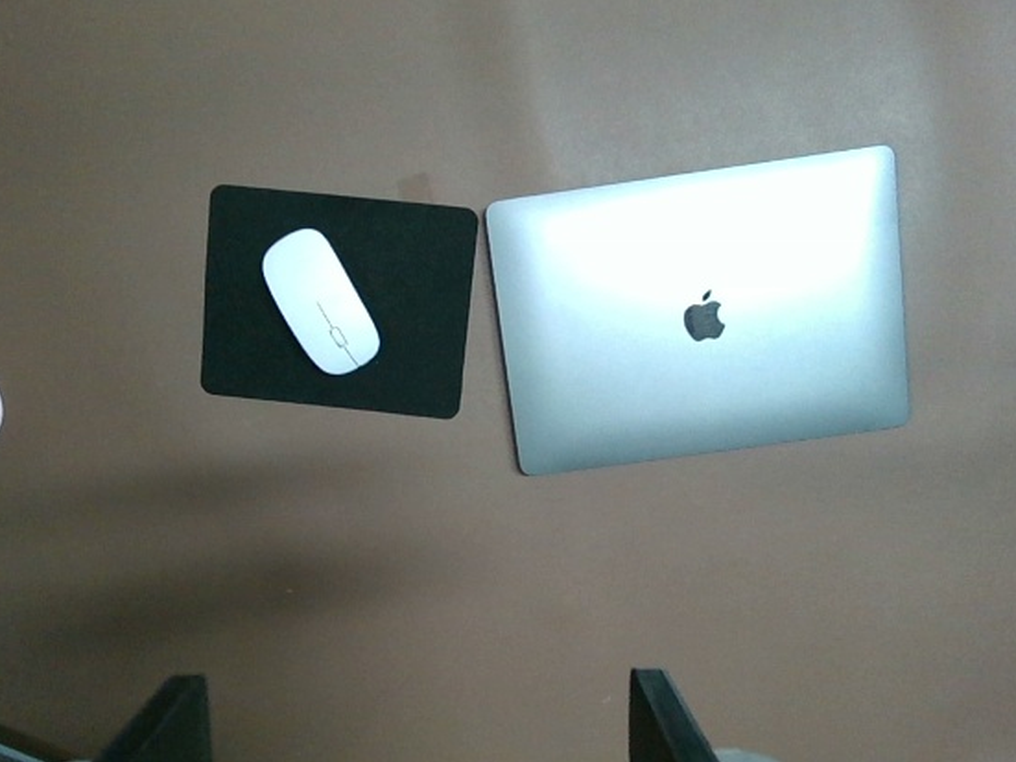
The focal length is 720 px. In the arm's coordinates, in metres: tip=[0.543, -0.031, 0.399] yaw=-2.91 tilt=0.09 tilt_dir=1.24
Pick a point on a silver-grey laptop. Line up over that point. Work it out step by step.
Silver-grey laptop: at (703, 320)
Going straight down, the gripper lands at: (479, 414)
Offset right in the picture ≈ 0.171 m
Offset up in the picture ≈ 0.071 m
Picture right, in the arm's axes = (cos(yaw), sin(yaw)) = (cos(-2.91), sin(-2.91)) = (-0.973, -0.230)
Picture up, in the arm's axes = (-sin(yaw), cos(yaw)) = (0.230, -0.973)
Move = offset right × picture right + offset up × picture up = 0.171 × (-0.973, -0.230) + 0.071 × (0.230, -0.973) = (-0.150, -0.108) m
Target = tip + move = (0.543, -0.031) + (-0.150, -0.108) = (0.393, -0.139) m
Distance to move = √((-0.150)² + (-0.108)²) = 0.185 m
Already lined up (within 0.02 m)? 0.185 ≥ 0.02, so no
